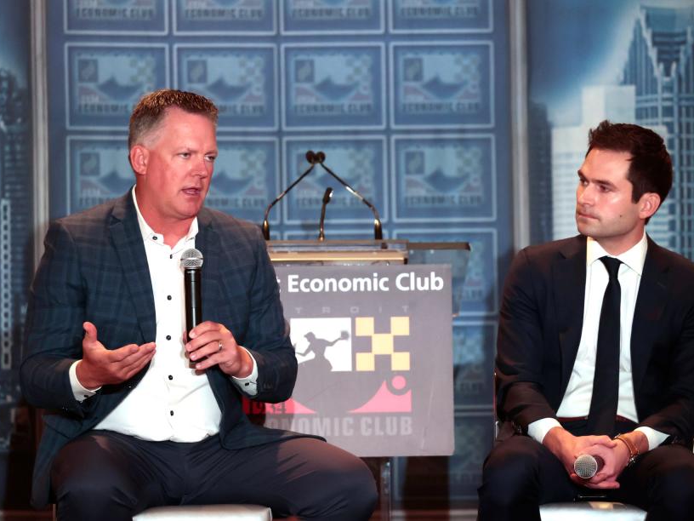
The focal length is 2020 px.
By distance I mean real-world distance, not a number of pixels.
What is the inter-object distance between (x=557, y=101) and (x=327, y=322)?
408 cm

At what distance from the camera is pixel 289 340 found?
5.32 meters

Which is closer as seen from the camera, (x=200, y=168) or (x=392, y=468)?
(x=200, y=168)

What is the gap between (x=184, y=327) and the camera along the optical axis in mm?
5057

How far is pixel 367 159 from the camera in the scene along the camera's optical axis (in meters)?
10.4

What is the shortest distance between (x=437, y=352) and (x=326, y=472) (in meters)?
1.74

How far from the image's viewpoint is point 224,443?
4.98 metres

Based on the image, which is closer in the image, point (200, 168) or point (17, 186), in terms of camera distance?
point (200, 168)

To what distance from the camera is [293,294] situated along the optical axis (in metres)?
6.46

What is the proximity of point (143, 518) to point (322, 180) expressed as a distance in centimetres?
601

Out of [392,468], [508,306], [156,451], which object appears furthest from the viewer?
[392,468]

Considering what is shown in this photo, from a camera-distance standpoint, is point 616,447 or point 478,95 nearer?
point 616,447

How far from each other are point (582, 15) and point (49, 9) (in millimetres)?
2711

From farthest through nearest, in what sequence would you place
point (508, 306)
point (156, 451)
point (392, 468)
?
point (392, 468) > point (508, 306) > point (156, 451)

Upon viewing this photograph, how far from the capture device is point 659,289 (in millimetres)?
5667

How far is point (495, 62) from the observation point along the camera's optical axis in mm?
10377

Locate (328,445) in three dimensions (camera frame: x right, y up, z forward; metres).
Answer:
(-0.05, -0.46, 5.07)

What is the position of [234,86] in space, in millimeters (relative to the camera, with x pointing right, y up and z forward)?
(-580, 895, 10397)

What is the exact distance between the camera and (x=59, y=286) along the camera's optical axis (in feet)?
16.3

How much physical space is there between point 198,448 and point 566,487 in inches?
38.4

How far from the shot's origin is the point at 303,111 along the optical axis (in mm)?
10421

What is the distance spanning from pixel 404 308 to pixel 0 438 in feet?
13.7

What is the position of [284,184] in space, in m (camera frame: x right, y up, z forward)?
(-0.32, 0.39, 10.41)
